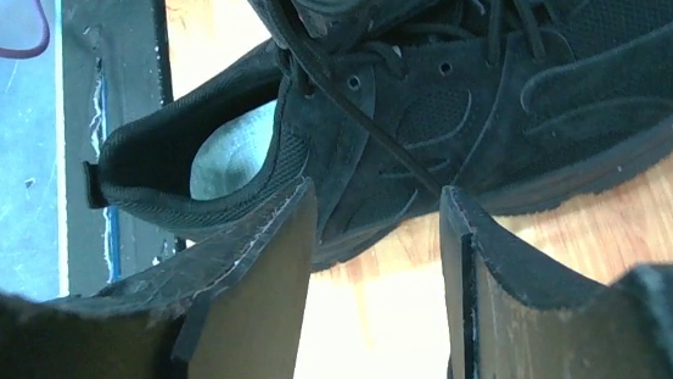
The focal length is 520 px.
Compared with the jaws, the shoe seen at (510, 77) is off to the right.
Compared with the jaws, the insole is off to the left.
Along the gripper's pointing direction, the shoe lies ahead of the fingertips by 4.3 cm.
Seen from the camera, the insole lies at a depth of 26.0 cm.
